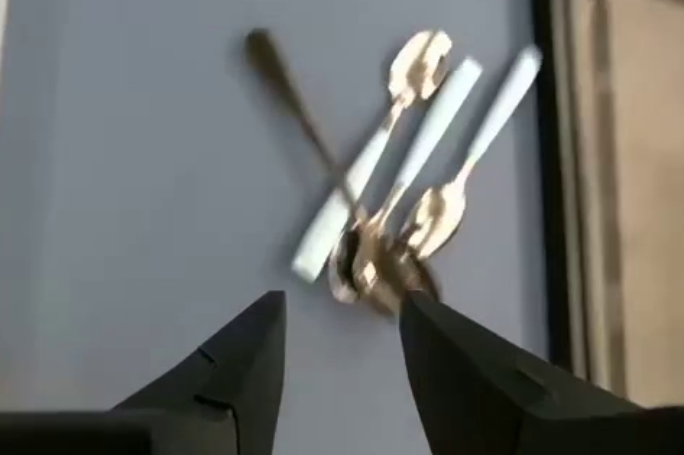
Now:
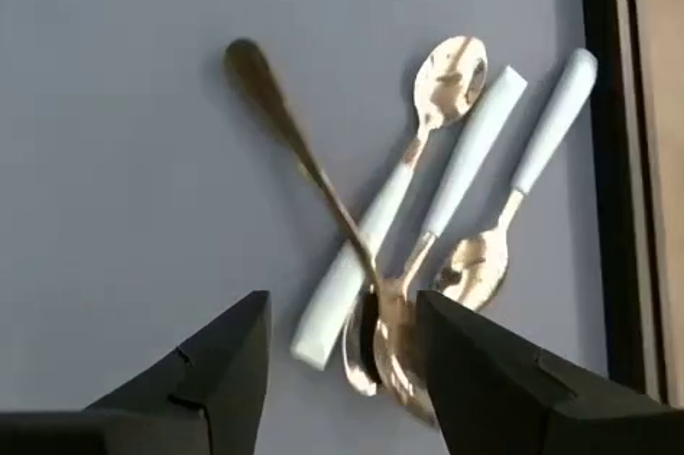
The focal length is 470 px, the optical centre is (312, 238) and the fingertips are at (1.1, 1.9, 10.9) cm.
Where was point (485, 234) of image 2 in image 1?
[444, 193]
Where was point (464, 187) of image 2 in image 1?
[429, 151]
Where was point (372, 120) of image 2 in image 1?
[358, 93]
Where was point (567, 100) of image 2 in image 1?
[515, 85]
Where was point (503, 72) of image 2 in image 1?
[463, 61]
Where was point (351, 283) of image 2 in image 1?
[339, 217]
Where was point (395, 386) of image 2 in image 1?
[371, 296]
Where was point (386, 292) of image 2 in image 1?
[366, 227]
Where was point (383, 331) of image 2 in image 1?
[363, 256]
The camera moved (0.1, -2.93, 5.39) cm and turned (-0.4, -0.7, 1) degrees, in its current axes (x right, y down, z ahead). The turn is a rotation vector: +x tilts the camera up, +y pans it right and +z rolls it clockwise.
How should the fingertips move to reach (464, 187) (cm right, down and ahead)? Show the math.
Match in image 1: (429, 151)
Lens distortion: small
With the camera's turn undone = (429, 151) rotated by (0.4, 0.7, -1) degrees = (434, 145)
Parallax in y = 145 − 187 = -42 px
Pixels from centre = 145 − 238 = -93 px
Depth = (focal length × move down − pixels from centre × move ahead) / parallax = (470 × (-2.93) − (-93) × 5.39) / (-42) = (-1377.1 − (-501.27)) / (-42) = -875.83 / (-42) = 20.9 cm
Right of the camera = (x − centre x) × depth / focal length = (464 − 312) × 20.9 / 470 = 6.8 cm
Down from the camera = (y − centre y) × depth / focal length = (187 − 238) × 20.9 / 470 = -2.3 cm
From the fingertips = (right, down, depth) − fingertips = (6.8, -2.3, 20.9) − (1.1, 1.9, 10.9) = (5.7, -4.2, 10.0) cm
Would the fingertips close on that exact spot? no
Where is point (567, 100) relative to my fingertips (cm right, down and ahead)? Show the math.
Match in image 1: (515, 85)
Lens distortion: small
With the camera's turn undone = (515, 85) rotated by (0.4, 0.7, -1) degrees = (520, 77)
Parallax in x = 520 − 567 = -47 px
Pixels from centre = 520 − 312 = 208 px
Depth = (focal length × move right − pixels from centre × move ahead) / parallax = (470 × 0.1 − 208 × 5.39) / (-47) = (47 − 1121.12) / (-47) = -1074.12 / (-47) = 22.9 cm
Right of the camera ≈ 12.6 cm
Down from the camera ≈ -6.8 cm
From the fingertips = (right, down, depth) − fingertips = (12.6, -6.8, 22.9) − (1.1, 1.9, 10.9) = (11.5, -8.7, 12.0) cm
Would the fingertips close on that exact spot? no
